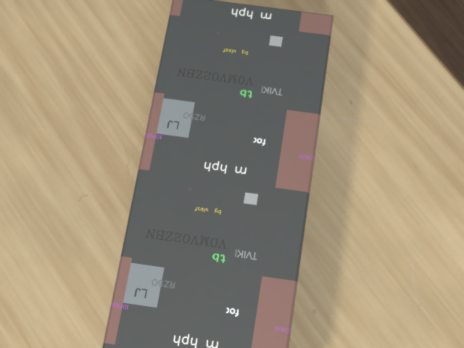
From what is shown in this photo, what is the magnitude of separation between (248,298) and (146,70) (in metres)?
0.18

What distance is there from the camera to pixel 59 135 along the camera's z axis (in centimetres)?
54.9

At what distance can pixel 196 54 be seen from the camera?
45.6cm

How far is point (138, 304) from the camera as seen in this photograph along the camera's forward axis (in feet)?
1.37

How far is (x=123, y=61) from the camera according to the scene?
22.22 inches

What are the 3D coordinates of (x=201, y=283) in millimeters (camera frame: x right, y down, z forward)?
(-11, 38, 419)

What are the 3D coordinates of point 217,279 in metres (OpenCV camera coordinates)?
(-0.005, 0.037, 0.420)

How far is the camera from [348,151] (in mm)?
545

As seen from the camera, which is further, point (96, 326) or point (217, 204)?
point (96, 326)

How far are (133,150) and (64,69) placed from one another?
53 mm

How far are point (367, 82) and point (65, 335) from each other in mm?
179

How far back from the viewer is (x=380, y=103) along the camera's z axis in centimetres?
55.5

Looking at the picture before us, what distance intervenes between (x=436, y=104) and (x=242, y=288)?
0.583ft

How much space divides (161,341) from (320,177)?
0.15m

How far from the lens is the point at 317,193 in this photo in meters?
0.54

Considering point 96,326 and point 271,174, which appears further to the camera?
point 96,326

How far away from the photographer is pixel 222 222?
1.406ft

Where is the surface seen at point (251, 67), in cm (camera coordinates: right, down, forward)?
(0.7, -4.0, 45.4)

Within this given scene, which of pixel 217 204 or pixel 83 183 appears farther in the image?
pixel 83 183

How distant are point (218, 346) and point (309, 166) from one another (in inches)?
2.93

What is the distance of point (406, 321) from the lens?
0.51 meters
